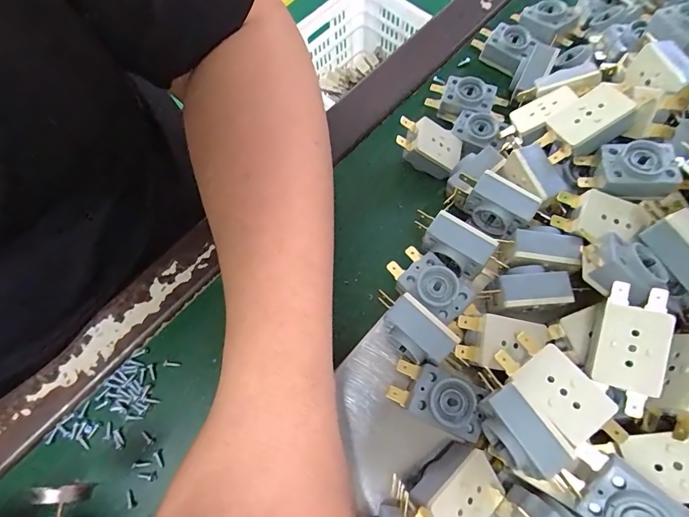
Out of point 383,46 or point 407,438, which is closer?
point 407,438

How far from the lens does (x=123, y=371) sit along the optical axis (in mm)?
238

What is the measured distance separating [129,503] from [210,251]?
0.15m

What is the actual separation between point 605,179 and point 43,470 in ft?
1.16

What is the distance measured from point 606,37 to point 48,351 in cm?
43.7

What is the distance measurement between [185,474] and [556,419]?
15.4 cm

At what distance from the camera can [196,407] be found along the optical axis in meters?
0.23

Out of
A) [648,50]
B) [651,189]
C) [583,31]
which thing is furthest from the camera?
[583,31]

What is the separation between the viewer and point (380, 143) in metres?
0.29

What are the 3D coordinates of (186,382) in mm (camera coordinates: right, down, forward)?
(-96, 76, 237)

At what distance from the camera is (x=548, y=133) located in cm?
23.4

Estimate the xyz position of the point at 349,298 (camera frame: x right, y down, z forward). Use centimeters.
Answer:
(0.4, 2.7, 25.6)

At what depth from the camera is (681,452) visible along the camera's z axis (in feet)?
0.53

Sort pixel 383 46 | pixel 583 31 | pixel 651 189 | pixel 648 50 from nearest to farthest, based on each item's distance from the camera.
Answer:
pixel 651 189 < pixel 648 50 < pixel 583 31 < pixel 383 46

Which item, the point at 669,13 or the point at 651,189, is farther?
the point at 669,13

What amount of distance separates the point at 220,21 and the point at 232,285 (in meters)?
0.14

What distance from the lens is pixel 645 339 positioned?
17.0 cm

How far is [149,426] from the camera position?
8.98 inches

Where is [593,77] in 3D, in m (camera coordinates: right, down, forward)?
(0.158, -0.115, 0.246)

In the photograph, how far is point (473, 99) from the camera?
0.927 feet

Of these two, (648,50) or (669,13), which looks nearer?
(648,50)

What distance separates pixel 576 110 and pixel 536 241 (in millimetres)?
84

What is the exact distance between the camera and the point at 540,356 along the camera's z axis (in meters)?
0.18
